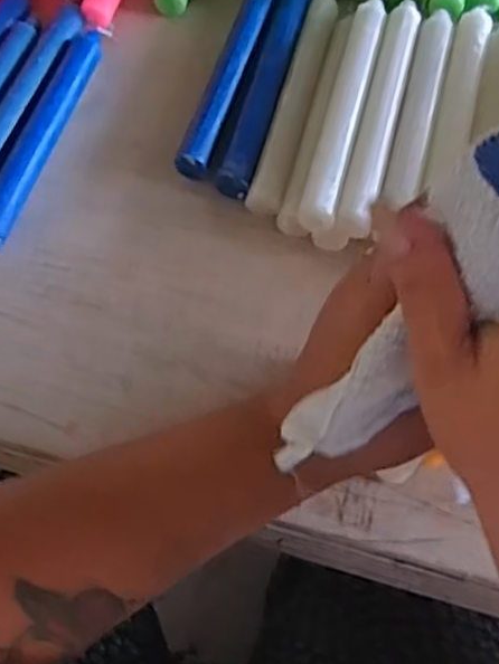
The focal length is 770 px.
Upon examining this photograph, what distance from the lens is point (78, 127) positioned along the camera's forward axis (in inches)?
20.56

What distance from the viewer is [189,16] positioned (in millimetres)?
586

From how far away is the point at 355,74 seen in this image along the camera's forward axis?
0.516 metres

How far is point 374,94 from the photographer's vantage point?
508 mm

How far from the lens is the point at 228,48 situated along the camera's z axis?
54.6 centimetres

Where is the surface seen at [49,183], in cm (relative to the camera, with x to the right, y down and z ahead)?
(-13.2, -9.6, 49.5)

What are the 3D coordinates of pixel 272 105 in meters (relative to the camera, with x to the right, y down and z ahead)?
(0.013, -0.152, 0.527)

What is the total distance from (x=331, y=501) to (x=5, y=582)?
0.181 m

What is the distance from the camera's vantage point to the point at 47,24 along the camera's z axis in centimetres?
56.2

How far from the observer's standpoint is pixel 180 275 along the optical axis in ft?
1.547

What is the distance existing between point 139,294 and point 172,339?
3.6 cm

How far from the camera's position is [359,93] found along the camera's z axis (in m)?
0.508

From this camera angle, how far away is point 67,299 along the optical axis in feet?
1.491

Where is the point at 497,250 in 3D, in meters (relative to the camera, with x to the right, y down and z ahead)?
(0.075, -0.024, 0.243)
